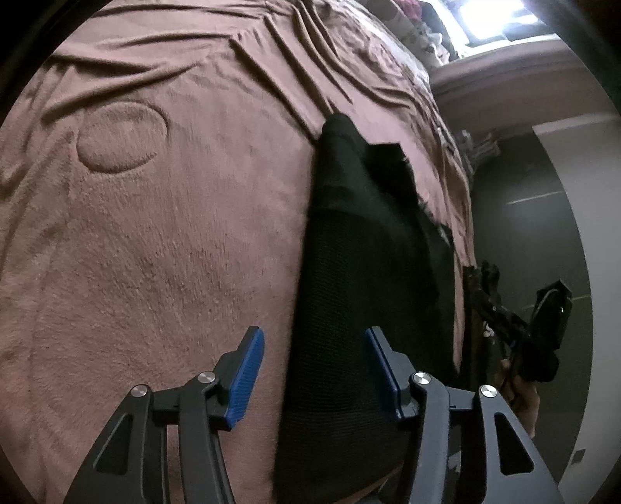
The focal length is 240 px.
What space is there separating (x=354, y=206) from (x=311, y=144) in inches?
3.08

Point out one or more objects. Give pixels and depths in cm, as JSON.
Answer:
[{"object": "black garment", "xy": [365, 271], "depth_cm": 17.6}, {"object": "brown bedspread", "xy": [155, 232], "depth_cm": 10.3}]

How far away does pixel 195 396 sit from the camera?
0.215 ft

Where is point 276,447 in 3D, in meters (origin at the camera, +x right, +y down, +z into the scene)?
(-0.023, 0.117, 0.124)

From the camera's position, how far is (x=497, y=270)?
407 mm

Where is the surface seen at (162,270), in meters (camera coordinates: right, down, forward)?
(-0.075, 0.001, 0.103)

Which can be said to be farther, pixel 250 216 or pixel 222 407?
pixel 250 216

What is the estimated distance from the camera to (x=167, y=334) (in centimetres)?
10.0

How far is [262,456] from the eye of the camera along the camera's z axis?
11.6cm

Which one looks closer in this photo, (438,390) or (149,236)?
(438,390)

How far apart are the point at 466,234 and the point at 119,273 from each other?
2.381 ft

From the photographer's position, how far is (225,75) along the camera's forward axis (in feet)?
0.463

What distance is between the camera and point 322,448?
12.7 centimetres

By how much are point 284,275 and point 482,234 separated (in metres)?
1.642

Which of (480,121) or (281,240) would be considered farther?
(480,121)

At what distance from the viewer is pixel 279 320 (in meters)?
0.146

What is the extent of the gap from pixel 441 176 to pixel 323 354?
1.823ft

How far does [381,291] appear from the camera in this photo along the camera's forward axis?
188mm
